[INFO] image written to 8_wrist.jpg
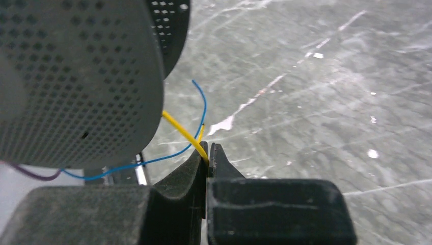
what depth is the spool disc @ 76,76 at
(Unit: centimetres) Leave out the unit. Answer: 7.9
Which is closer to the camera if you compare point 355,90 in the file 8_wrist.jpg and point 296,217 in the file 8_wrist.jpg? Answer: point 296,217 in the file 8_wrist.jpg
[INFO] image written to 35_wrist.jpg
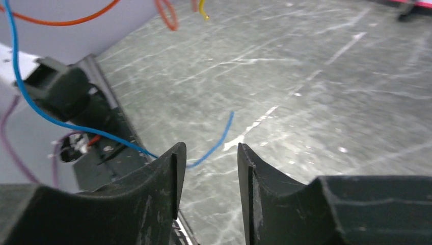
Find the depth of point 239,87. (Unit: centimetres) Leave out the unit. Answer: 40.6
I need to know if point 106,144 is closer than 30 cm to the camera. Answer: no
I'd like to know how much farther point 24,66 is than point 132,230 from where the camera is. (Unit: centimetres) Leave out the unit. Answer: 27.0
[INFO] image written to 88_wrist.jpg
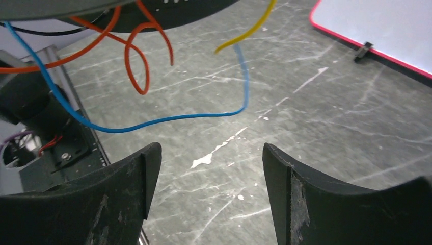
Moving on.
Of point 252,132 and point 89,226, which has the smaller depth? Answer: point 89,226
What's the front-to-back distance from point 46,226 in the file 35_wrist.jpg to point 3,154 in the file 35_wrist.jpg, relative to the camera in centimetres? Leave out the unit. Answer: 46.6
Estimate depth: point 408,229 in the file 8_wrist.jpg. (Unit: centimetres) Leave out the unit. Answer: 15.5
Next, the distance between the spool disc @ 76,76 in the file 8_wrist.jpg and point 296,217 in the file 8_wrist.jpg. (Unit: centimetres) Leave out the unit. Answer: 8.4
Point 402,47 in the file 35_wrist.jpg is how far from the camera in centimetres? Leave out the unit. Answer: 35.1
